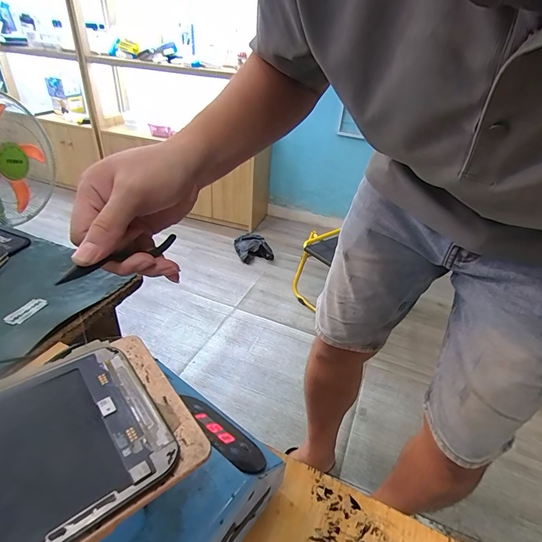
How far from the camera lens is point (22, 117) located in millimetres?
1452

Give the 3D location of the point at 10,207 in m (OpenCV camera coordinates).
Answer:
(-0.912, -0.223, 1.217)

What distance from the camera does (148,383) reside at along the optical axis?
0.530 feet

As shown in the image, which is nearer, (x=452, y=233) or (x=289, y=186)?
(x=452, y=233)

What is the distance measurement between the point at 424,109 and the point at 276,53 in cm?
16.9

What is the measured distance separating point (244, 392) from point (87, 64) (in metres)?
1.789

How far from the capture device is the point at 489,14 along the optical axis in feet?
0.600

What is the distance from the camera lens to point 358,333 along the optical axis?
24.77 inches

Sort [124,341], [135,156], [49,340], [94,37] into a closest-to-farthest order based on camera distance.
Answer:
1. [124,341]
2. [135,156]
3. [49,340]
4. [94,37]

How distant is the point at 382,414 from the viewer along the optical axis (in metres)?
1.131

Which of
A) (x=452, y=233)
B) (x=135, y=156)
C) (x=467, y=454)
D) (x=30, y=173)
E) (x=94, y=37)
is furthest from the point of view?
(x=94, y=37)

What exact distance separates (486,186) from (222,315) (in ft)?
4.164

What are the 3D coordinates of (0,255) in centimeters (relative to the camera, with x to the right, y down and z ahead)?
(-34.6, -2.0, 44.5)

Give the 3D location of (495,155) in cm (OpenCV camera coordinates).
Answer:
(15.4, -7.9, 23.9)

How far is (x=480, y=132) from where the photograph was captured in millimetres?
228

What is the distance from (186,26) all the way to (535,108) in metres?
2.016

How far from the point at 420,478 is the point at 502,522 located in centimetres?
49.3

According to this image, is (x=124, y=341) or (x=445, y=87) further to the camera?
(x=445, y=87)

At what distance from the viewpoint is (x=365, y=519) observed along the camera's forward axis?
0.243 metres

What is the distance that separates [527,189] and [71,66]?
2.596 meters

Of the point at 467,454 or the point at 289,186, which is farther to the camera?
the point at 289,186

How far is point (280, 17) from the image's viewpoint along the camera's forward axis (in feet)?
1.014

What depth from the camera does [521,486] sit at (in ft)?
3.184
